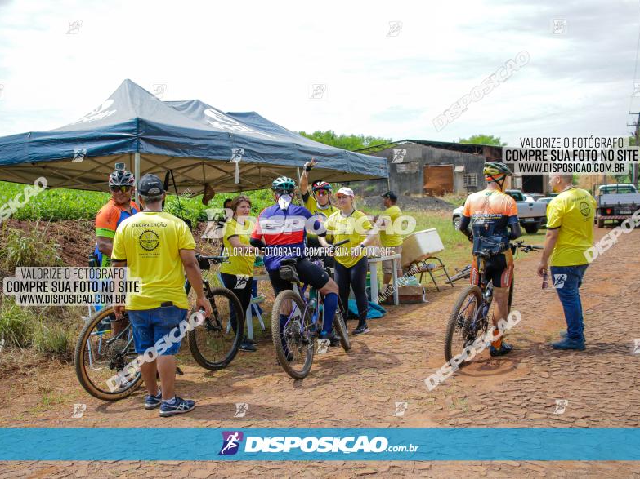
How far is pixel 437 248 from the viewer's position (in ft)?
35.2

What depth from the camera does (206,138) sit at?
23.2 feet

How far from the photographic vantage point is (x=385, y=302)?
9880 millimetres

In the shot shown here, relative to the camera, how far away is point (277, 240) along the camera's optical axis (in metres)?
5.96

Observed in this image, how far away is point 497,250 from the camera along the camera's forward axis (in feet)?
18.8

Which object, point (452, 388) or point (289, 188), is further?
point (289, 188)

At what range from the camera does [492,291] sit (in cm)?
602

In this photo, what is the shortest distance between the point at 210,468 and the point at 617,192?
81.8 feet

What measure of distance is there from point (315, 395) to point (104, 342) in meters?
2.28

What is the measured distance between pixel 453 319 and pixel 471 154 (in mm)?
36721

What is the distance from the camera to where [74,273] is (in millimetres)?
7787

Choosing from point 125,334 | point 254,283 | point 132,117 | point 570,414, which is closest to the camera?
point 570,414

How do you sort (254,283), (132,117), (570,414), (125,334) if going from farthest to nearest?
(254,283) > (132,117) > (125,334) > (570,414)

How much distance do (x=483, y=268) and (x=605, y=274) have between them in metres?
6.99

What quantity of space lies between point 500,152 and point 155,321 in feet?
139

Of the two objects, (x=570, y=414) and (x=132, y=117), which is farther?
(x=132, y=117)

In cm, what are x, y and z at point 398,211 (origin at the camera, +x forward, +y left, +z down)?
(976, -143, -51)

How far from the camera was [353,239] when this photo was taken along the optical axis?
7.25 meters

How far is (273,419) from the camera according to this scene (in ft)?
14.9

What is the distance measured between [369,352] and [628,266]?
8930 mm

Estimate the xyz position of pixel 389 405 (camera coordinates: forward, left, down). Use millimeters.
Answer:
(4756, -619, 1485)

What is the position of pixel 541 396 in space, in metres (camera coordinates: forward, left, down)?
(4.72, -1.96, 1.39)

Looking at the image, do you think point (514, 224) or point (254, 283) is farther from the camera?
point (254, 283)
